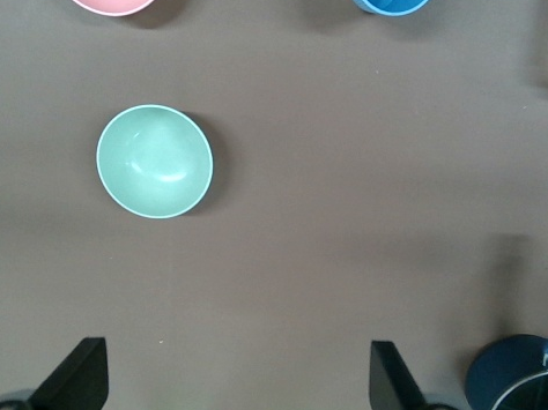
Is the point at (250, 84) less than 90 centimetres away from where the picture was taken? yes
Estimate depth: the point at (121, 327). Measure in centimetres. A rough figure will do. 65 centimetres
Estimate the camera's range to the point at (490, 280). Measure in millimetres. 625 millimetres
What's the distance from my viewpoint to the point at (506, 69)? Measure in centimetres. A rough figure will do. 54 centimetres
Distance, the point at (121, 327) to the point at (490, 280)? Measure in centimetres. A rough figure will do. 53 centimetres
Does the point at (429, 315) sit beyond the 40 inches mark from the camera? no
